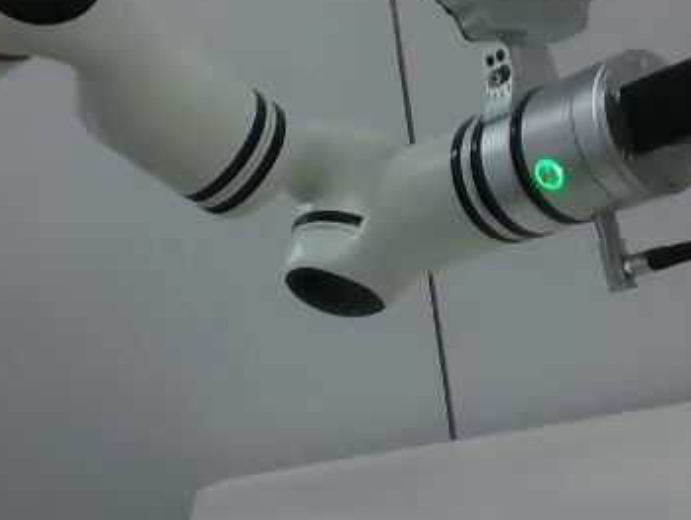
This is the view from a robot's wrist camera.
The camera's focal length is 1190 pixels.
The surface at (402, 515) — depth in mm?
Answer:
Roughly 730 millimeters.
the camera and the surface at (140, 140) more than 300 millimeters apart?
Answer:
yes
Distance, the surface at (359, 483) to the surface at (522, 58) in mm?
Answer:
393 millimeters or so.
Say which is more distant from the camera: the surface at (522, 58) or the surface at (191, 284).
Answer:
Farther: the surface at (191, 284)
How far does the camera sit from the surface at (359, 483) in mm?
Answer:
I'd estimate 805 millimeters.
